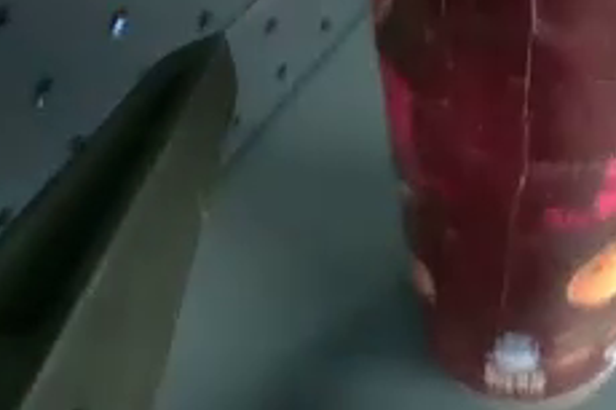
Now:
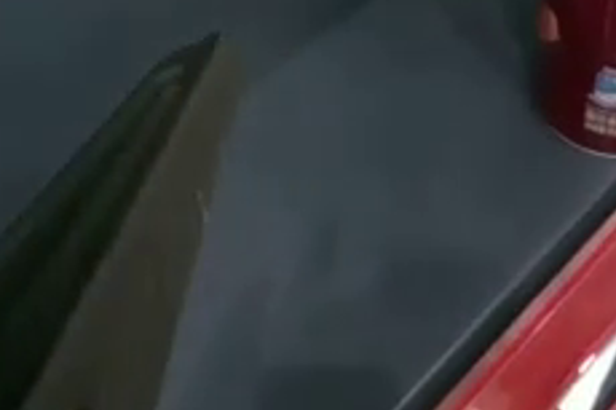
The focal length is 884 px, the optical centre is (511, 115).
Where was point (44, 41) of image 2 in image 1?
out of view
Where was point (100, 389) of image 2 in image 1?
on the gripper
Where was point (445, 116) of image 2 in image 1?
out of view
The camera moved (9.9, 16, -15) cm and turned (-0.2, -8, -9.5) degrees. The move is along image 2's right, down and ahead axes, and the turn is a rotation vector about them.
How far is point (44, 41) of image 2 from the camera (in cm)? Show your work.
Same point in image 1: out of view, so can't triangulate
Estimated depth ≈ 36.6 cm
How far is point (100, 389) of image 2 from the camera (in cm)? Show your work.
Same point in image 1: it moves with the camera, so can't triangulate
Estimated depth ≈ 8.1 cm
